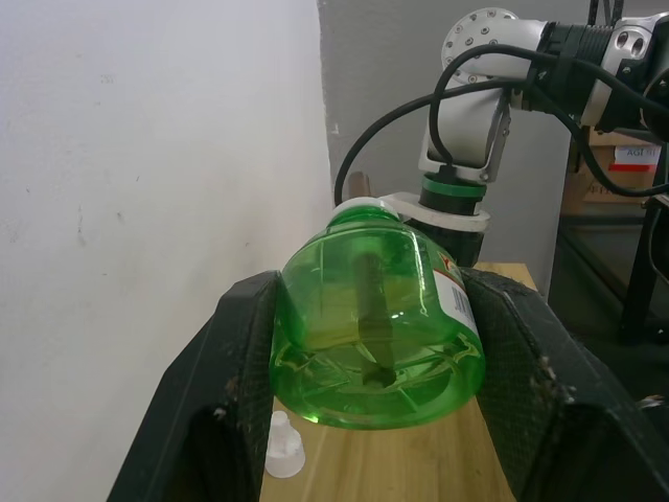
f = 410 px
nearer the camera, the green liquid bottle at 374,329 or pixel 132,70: green liquid bottle at 374,329
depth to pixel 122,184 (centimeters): 25.0
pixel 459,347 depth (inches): 3.0
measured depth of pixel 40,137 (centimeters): 19.7
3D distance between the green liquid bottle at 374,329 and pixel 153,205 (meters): 0.244
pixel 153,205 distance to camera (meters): 0.278
